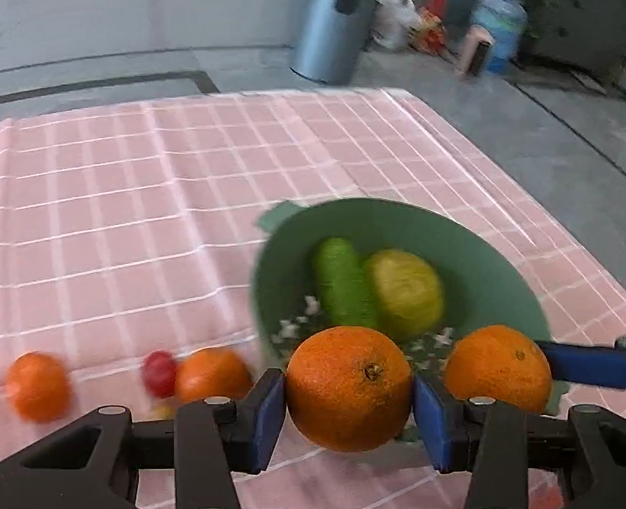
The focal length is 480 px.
Find the distance between pixel column 185, row 78 and the camera. Use inches. 58.1in
How far are pixel column 162, row 395 and pixel column 493, row 61 from each other? Use inches. 93.9in
If you stretched a string from pixel column 166, row 210 straight to pixel column 90, row 42, how long would it be? Use inches. 54.3in
Give the 3D distance separating pixel column 185, row 78 and pixel column 16, row 445. Use inches. 56.6in
Figure out whether pixel column 162, row 395 or pixel column 90, row 42 is nearer the camera. Pixel column 162, row 395
